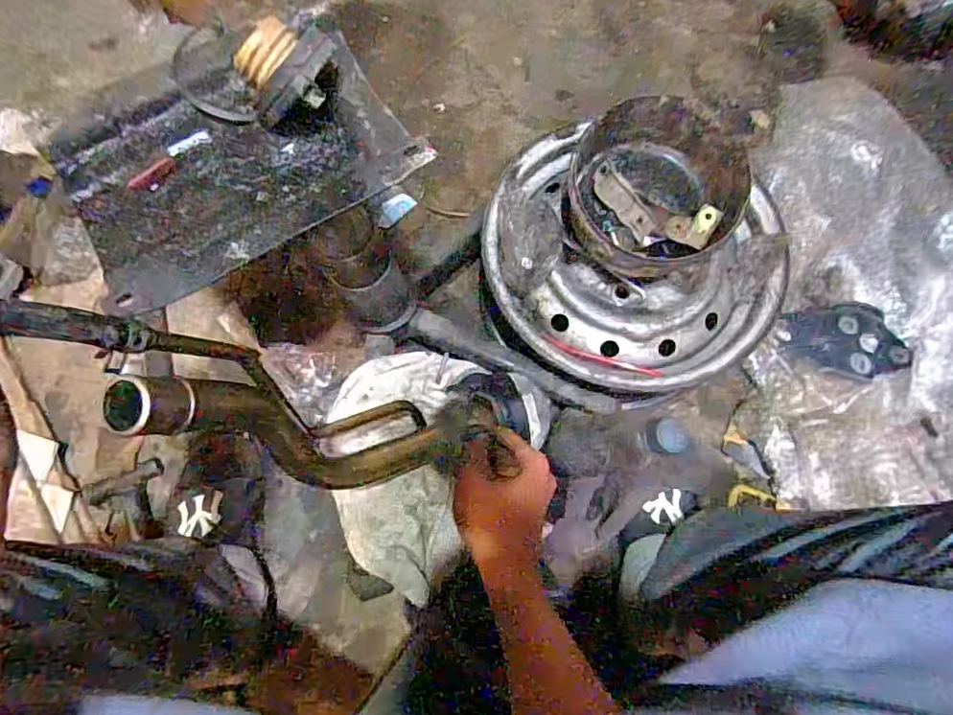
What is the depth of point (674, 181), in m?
0.617
